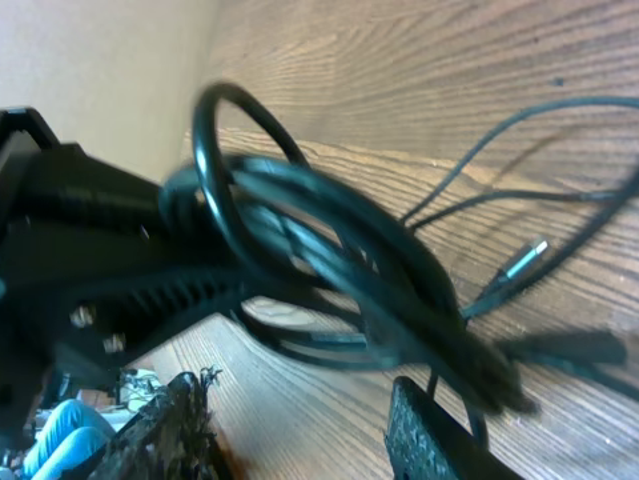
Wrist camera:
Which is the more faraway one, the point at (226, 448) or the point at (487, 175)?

the point at (226, 448)

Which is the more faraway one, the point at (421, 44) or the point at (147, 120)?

the point at (147, 120)

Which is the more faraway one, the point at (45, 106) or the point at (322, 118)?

the point at (45, 106)

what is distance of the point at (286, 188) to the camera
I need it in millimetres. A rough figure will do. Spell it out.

eighty-eight millimetres

